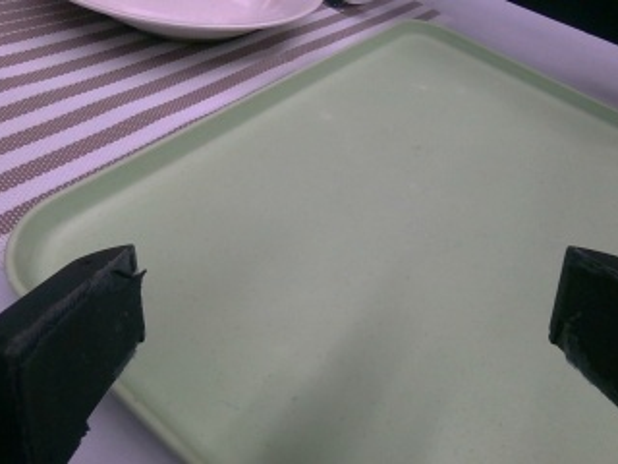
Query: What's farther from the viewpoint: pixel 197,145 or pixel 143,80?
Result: Pixel 143,80
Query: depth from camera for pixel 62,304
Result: ~63 millimeters
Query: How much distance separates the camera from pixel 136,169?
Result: ~197 millimeters
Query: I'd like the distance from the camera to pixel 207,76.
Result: ~275 millimeters
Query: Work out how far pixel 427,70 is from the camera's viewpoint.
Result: ~336 millimeters
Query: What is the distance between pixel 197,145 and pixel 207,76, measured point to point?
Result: ~78 millimeters
